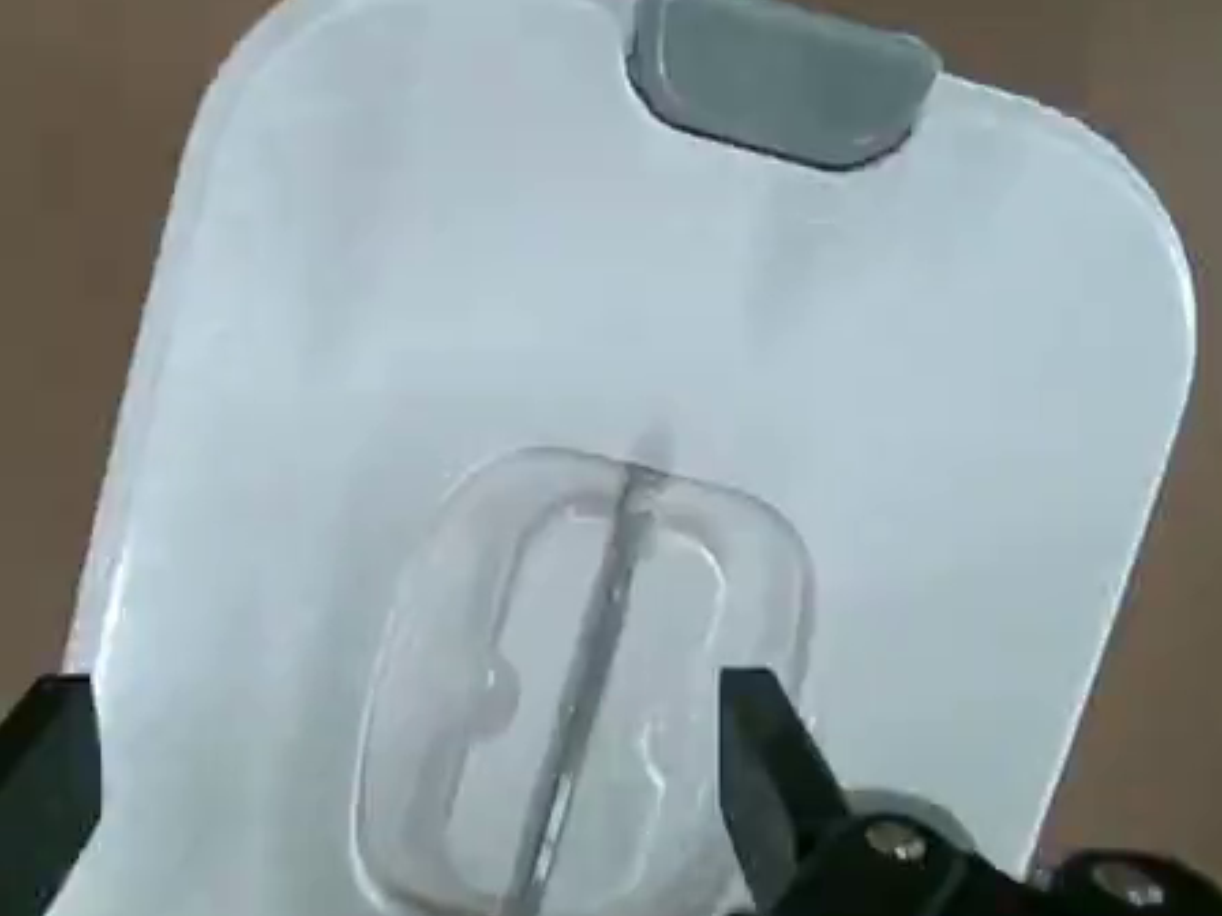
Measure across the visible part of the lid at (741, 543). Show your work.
Real span ≈ 23.6 cm
Opposite edges: (121, 422), (1112, 616)
Span in the image = √((1112 − 121)² + (616 − 422)²) = 1010 px
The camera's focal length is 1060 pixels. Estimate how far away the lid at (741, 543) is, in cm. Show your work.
Distance = focal length × real span / span in the image = 1060 × 23.6 / 1010 = 24.8 cm
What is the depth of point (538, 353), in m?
0.236
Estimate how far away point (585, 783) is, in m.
0.251
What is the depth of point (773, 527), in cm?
24.3
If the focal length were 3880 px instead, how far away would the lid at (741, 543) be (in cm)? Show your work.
Distance = focal length × real span / span in the image = 3880 × 23.6 / 1010 = 90.7 cm
